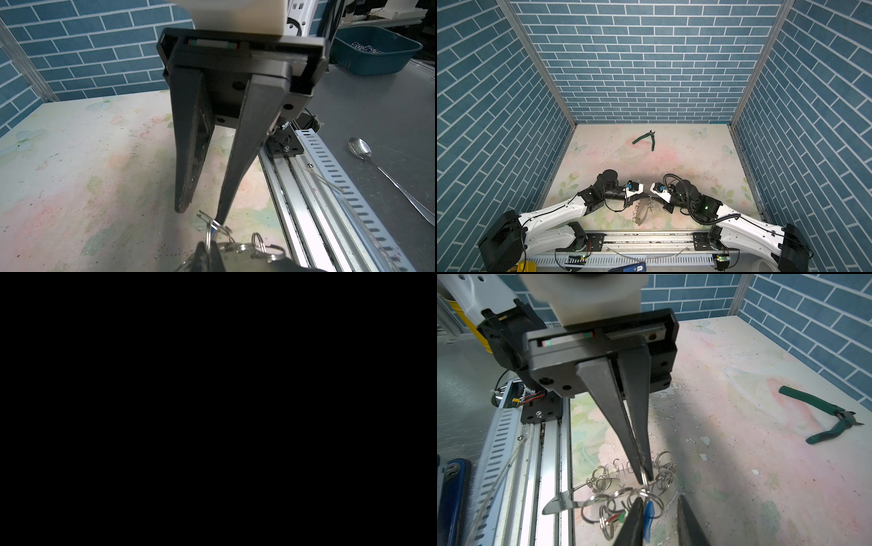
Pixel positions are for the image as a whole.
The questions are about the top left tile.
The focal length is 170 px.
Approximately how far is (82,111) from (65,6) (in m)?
0.28

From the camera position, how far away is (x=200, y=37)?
0.363 feet

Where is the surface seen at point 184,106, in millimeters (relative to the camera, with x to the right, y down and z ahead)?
(-20, -16, 100)

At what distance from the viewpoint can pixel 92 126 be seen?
472 millimetres

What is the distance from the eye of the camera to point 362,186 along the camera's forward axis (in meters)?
0.30

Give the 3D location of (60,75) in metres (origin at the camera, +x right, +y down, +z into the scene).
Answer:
(-0.582, -0.207, 0.608)

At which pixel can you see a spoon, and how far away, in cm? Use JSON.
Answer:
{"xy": [390, 178], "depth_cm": 30.4}

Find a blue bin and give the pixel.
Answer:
(374, 53)

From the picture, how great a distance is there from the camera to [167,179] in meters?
0.32

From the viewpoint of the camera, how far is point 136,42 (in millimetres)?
571

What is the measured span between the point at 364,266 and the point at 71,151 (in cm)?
59.1

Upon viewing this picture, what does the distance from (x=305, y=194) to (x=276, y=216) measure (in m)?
0.07

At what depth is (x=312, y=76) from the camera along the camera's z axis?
4.11 inches

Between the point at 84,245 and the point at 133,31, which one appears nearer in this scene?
the point at 84,245

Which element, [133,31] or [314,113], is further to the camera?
[133,31]

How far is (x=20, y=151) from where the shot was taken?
1.337 ft

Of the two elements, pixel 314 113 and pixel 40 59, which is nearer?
pixel 314 113

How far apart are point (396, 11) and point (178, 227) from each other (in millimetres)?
1289

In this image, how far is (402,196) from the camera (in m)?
0.28
